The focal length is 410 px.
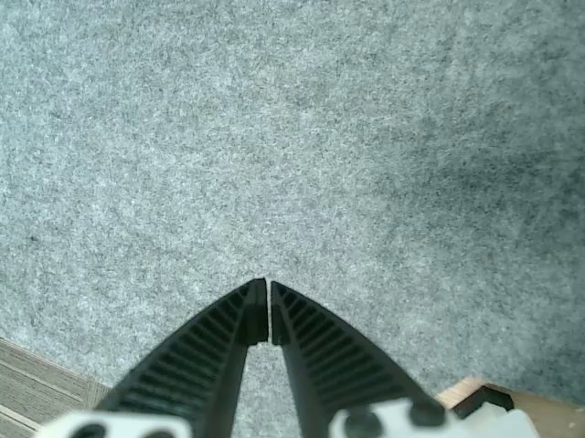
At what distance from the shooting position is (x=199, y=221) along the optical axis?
0.237 m

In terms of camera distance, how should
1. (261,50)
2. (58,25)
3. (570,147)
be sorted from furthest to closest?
1. (58,25)
2. (261,50)
3. (570,147)

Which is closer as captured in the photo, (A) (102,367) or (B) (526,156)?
(B) (526,156)

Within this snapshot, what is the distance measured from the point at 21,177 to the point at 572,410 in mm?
338

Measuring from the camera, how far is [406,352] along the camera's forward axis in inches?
8.30

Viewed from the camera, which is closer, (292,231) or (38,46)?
(292,231)

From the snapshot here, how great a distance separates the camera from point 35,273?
0.895ft

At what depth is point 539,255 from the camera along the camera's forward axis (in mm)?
191

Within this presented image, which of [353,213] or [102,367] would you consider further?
[102,367]

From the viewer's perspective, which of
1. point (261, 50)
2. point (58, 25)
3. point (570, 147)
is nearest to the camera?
point (570, 147)

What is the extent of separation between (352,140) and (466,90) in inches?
2.22

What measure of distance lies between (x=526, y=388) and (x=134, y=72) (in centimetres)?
26.3

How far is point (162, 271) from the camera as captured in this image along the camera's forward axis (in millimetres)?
248

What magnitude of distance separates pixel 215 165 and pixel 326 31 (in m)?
0.091

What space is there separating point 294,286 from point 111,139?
5.48 inches

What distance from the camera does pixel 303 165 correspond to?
21.6cm

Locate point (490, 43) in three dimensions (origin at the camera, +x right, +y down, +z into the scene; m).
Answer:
(0.090, -0.080, 0.187)

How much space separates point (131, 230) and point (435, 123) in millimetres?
182

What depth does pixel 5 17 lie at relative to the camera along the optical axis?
256mm

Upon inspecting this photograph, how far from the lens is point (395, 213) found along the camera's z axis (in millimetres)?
206

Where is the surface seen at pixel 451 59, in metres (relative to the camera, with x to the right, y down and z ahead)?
(0.074, -0.074, 0.192)

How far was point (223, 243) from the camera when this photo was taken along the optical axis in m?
0.234

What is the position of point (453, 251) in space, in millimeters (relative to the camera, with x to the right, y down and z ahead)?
(79, 15, 200)
